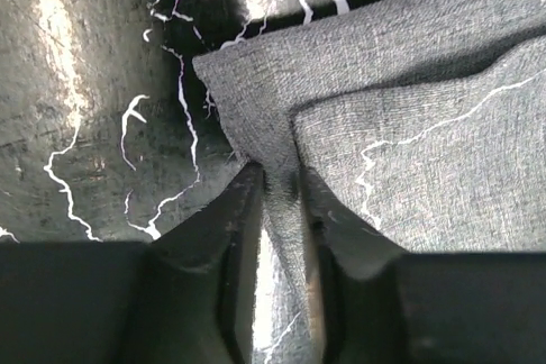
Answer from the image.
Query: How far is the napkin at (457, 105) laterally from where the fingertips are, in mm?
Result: Right by 61 millimeters
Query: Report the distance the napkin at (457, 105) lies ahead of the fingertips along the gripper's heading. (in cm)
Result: 2.2 centimeters
